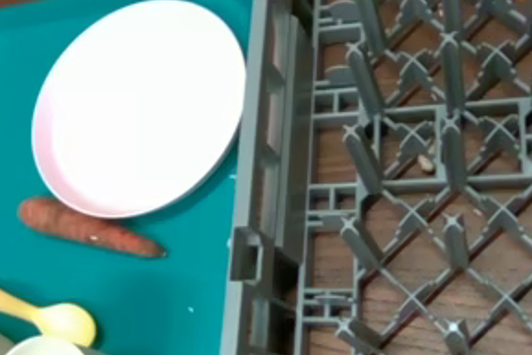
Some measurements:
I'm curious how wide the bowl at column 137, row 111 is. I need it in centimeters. 18.6 centimeters
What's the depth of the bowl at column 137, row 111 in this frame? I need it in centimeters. 47.9 centimeters
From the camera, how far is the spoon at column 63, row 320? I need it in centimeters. 43.3 centimeters
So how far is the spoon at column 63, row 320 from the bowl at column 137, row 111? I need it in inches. 6.8 inches
